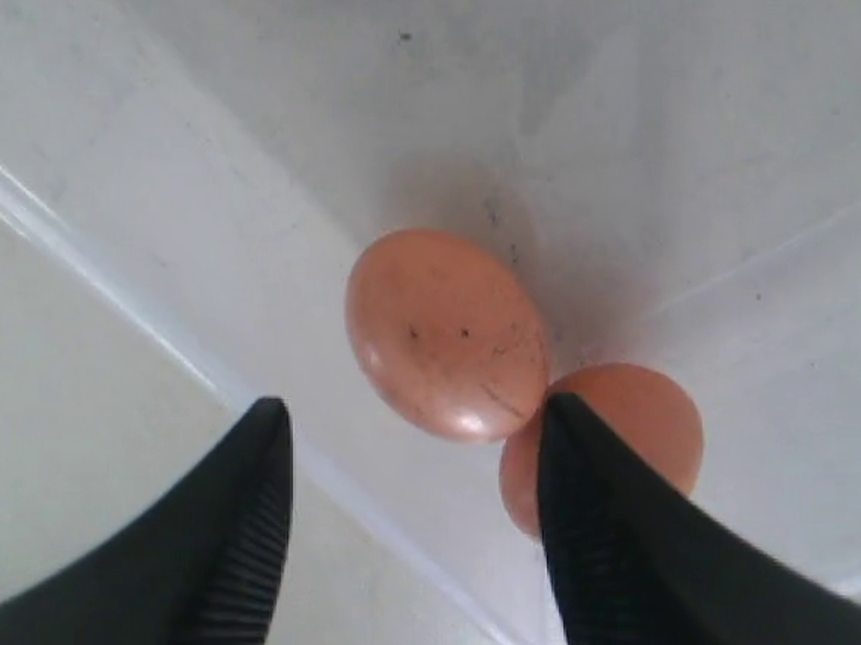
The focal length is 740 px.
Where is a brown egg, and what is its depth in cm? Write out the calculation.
Pixel: (446, 331)
Endpoints: (381, 239), (513, 431)
Size in pixels = √((513 - 381)² + (431 - 239)²) = 233 px
True size ≈ 5.1 cm
Depth = focal length · true size / size in pixels = 740 · 5.1 / 233 = 16.2 cm
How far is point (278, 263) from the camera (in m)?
0.21
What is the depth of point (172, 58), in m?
0.18
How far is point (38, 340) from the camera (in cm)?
22.6
